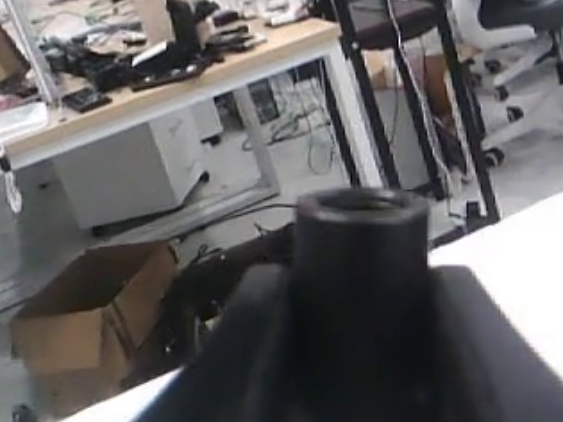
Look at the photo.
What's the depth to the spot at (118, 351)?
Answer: 198 cm.
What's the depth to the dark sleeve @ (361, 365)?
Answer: 11 cm.
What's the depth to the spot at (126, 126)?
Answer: 172 cm.
